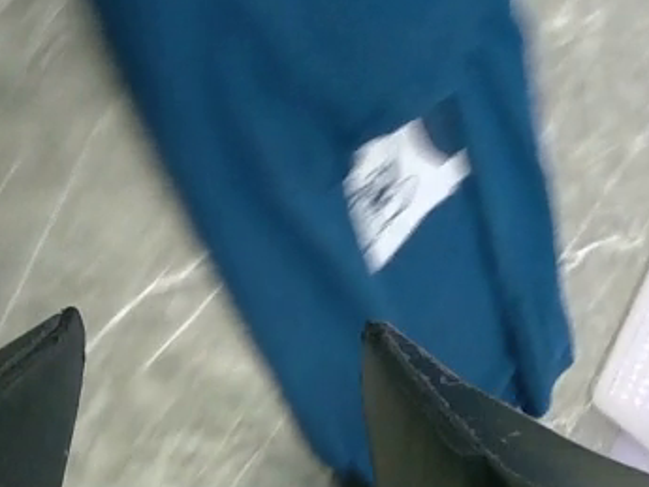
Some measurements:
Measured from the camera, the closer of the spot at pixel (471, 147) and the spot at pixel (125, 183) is the spot at pixel (125, 183).
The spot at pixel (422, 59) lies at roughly 37 cm from the camera.
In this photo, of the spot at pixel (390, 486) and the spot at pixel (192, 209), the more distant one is the spot at pixel (192, 209).
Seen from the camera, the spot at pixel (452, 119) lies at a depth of 41 cm.
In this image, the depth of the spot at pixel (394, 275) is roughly 42 cm.
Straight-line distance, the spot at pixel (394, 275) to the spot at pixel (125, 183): 19 cm.
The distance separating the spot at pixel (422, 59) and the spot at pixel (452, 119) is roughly 5 cm.
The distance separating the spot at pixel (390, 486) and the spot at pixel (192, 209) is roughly 19 cm.
